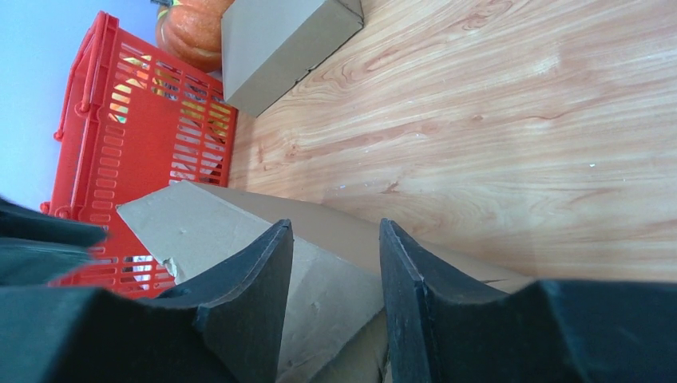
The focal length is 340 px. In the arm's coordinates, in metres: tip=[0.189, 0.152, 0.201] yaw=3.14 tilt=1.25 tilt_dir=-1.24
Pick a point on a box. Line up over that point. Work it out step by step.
Box: pixel (280, 35)
Going straight down, the gripper lands at: (496, 249)
Gap right in the image: about -0.225 m
Gap up in the image: about 0.294 m
Image right, in the arm's axes = (cos(yaw), sin(yaw)) = (cos(3.14), sin(3.14)) = (-1.000, 0.002)
Image up, in the arm's axes = (-sin(yaw), cos(yaw)) = (-0.002, -1.000)
Move = gap right * image right + gap up * image up = -0.225 * (-1.000, 0.002) + 0.294 * (-0.002, -1.000) = (0.224, -0.294) m
New position = tip + move = (0.189, 0.152) + (0.224, -0.294) = (0.413, -0.142) m
Distance to move = sqrt(0.224^2 + (-0.294)^2) = 0.370 m
Lined up before moving (within 0.02 m)? 0.370 >= 0.02, so no
